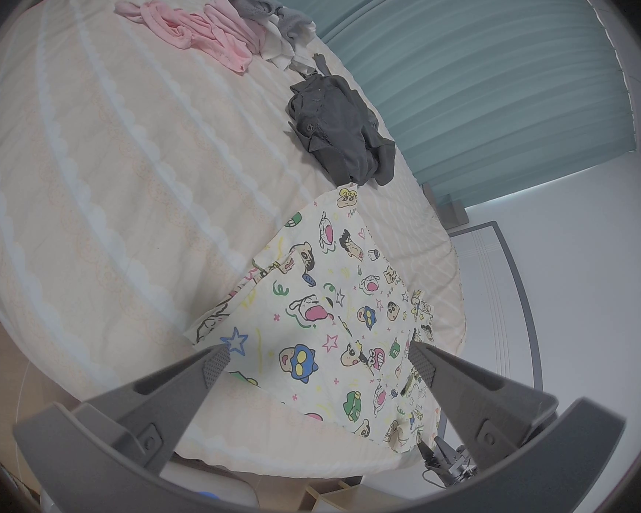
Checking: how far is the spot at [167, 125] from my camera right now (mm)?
143
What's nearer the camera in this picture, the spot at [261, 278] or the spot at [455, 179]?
spot at [261, 278]
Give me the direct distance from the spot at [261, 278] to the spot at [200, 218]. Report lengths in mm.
83
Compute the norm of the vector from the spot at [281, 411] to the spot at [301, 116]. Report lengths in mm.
394
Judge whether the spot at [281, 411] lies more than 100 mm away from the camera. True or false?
True.
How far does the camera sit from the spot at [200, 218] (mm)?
160
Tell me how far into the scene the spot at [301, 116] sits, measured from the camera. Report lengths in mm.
255
